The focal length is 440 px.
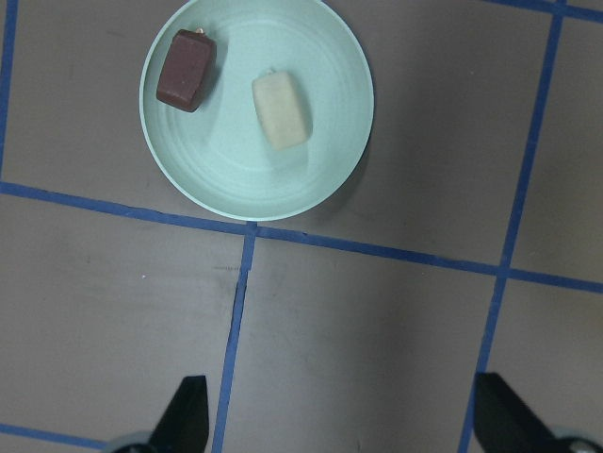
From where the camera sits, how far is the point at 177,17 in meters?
0.361

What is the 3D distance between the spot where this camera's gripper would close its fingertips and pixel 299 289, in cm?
25.5

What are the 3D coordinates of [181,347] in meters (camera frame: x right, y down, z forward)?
(-0.120, 0.118, 0.421)

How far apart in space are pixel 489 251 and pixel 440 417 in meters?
0.170

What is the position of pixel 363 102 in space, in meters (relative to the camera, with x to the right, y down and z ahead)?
(0.050, -0.107, 0.377)

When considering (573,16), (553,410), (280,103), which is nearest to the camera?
(280,103)

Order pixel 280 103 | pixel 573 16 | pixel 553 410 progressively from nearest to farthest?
pixel 280 103, pixel 573 16, pixel 553 410

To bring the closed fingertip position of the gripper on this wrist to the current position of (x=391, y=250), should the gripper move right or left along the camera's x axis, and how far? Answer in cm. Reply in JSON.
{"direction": "right", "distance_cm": 6.9}

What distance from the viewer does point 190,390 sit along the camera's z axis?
134mm

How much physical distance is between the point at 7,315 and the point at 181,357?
0.563 ft

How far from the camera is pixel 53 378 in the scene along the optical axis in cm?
42.4

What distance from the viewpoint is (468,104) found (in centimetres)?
39.4

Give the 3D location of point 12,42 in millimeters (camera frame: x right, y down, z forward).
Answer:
(-262, -164, 387)

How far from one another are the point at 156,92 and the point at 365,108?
0.568ft

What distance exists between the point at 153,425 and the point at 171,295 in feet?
0.436

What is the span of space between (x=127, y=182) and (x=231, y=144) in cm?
10.3

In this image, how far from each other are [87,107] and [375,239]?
290mm

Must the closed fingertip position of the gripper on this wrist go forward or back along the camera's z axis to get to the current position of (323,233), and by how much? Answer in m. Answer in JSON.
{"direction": "forward", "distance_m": 0.248}

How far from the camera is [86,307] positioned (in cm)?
41.6

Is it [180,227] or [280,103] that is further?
[180,227]

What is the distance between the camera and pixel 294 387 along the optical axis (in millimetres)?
425

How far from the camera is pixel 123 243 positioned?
0.409m

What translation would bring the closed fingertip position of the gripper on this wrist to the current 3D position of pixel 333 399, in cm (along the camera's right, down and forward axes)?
(1.5, 11.2, 26.6)

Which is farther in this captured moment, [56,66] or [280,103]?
[56,66]

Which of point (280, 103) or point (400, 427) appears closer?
point (280, 103)

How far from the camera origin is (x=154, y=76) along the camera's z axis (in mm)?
373

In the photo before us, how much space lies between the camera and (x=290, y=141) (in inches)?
14.47
